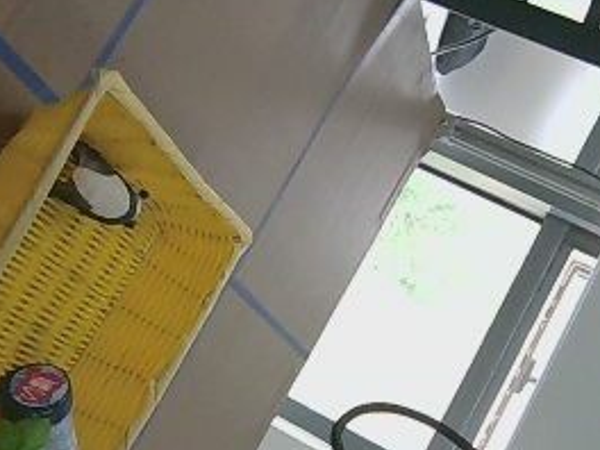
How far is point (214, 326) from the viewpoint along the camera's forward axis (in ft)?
3.64

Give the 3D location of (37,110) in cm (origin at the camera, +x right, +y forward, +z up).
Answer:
(-16.5, 68.6, 7.2)

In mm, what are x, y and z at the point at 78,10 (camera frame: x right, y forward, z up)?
(-139, 686, 135)

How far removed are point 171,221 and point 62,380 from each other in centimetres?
15.6

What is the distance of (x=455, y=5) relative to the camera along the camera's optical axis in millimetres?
1257

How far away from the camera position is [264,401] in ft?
4.49

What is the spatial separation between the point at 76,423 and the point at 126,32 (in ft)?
1.04

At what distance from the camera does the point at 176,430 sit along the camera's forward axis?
3.744 feet

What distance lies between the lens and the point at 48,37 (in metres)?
0.67

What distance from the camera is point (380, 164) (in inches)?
53.67

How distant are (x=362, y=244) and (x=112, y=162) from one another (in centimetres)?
72.5

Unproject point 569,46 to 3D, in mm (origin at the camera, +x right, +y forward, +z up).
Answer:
(312, 1215, 207)

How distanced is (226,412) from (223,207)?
501 millimetres

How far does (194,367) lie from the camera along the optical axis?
1.11 m

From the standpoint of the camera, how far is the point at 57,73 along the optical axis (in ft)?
2.28

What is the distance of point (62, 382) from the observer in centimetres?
78.6
